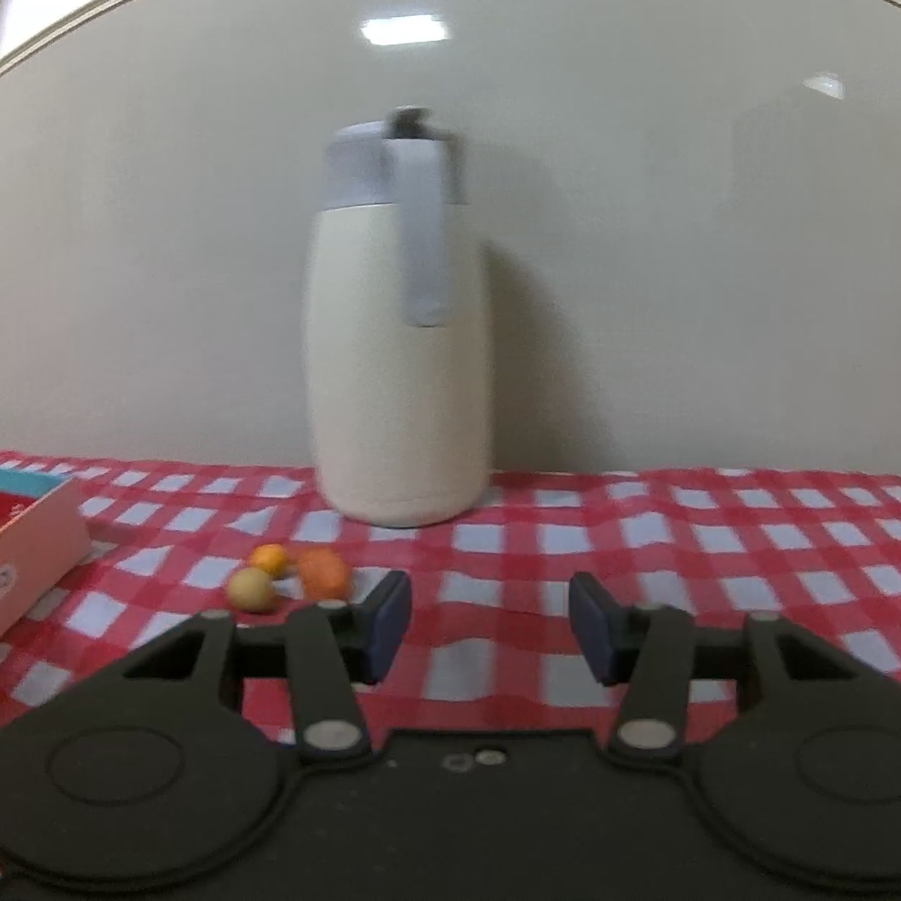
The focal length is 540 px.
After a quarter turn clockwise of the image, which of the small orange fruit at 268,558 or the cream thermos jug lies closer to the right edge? the cream thermos jug
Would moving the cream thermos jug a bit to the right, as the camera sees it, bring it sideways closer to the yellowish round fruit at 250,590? no
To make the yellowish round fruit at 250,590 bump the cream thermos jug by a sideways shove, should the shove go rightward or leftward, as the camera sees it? rightward
